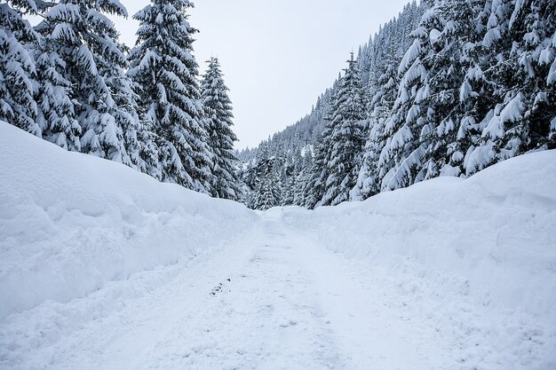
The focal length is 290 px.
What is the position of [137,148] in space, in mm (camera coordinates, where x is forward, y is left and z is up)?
(12875, 6169, 1596)

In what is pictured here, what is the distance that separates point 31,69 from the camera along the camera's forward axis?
898cm

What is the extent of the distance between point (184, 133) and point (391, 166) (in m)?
11.5

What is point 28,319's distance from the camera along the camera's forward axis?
321 centimetres

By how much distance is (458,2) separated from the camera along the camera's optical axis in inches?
428

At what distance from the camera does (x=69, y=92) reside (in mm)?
11031

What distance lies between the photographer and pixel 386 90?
2133cm

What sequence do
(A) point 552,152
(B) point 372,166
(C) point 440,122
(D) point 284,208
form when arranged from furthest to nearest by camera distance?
(D) point 284,208
(B) point 372,166
(C) point 440,122
(A) point 552,152

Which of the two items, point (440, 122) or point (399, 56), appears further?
point (399, 56)

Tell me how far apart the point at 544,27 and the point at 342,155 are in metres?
15.7

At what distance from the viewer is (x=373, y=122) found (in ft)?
73.5

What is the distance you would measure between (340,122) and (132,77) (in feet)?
50.3

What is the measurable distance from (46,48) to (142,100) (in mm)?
5546

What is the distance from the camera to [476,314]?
3898mm

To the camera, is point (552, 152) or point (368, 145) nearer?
point (552, 152)

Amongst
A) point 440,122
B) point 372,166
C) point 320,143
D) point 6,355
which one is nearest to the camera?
point 6,355

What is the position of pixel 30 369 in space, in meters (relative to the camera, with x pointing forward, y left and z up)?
(2.74, 2.31, -1.72)

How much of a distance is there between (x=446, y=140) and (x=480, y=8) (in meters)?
5.29

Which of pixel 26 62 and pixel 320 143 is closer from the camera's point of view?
pixel 26 62

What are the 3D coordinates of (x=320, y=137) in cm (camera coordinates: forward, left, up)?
(2805, -403, 449)

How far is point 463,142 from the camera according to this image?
1029 centimetres

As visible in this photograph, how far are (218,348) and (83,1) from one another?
13.5 m

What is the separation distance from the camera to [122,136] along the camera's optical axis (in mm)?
11766
